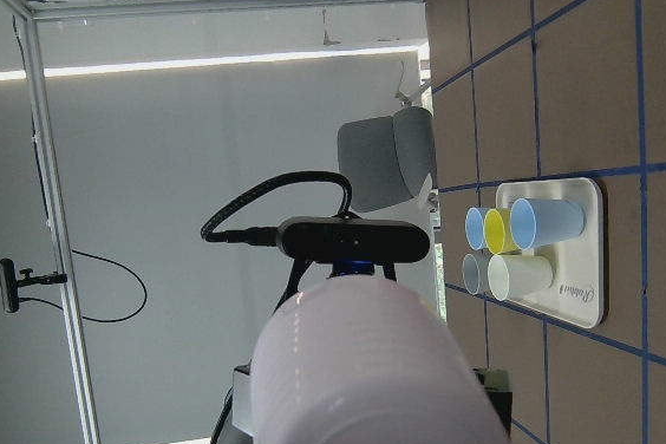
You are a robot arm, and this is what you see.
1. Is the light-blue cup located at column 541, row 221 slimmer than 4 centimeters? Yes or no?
No
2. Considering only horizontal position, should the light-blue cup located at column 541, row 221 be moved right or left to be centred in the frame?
Left
